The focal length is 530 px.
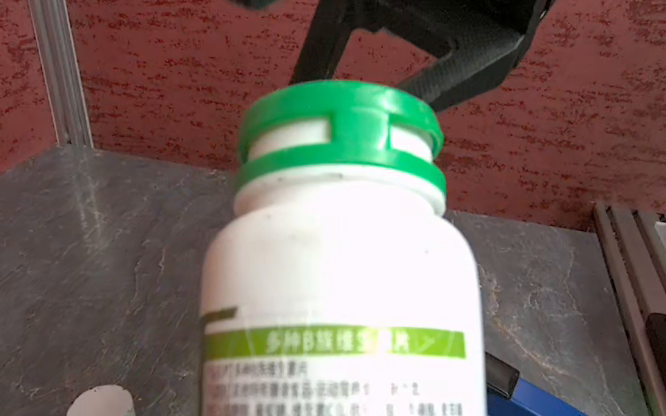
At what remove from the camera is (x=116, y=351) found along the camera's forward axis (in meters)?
0.417

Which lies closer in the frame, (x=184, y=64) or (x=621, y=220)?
(x=621, y=220)

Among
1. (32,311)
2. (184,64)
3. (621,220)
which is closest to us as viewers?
(32,311)

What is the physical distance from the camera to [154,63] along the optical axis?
73.7 centimetres

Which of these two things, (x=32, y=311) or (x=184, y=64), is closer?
(x=32, y=311)

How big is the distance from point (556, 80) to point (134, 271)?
0.491 metres

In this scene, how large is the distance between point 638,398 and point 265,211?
1.348ft

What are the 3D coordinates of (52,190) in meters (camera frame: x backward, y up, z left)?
(-0.634, 0.018, 0.328)

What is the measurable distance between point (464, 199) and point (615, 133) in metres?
0.188

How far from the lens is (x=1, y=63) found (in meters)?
0.685

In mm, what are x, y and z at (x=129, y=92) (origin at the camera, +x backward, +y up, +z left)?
(-767, 150, 285)

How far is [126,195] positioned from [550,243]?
18.96 inches

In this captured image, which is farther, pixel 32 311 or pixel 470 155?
pixel 470 155

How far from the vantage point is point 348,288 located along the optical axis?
80mm

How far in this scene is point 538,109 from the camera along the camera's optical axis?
0.630m

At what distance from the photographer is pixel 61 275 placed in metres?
0.497

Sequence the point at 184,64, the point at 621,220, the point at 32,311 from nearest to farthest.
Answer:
the point at 32,311, the point at 621,220, the point at 184,64

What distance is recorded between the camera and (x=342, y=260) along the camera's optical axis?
3.19 inches

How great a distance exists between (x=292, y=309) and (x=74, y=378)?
0.377m

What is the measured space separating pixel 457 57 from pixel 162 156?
0.701 m

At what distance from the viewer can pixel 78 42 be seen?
2.481ft

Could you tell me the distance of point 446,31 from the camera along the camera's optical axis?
0.166m

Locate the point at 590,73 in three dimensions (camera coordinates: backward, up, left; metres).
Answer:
(-0.599, 0.139, -0.286)
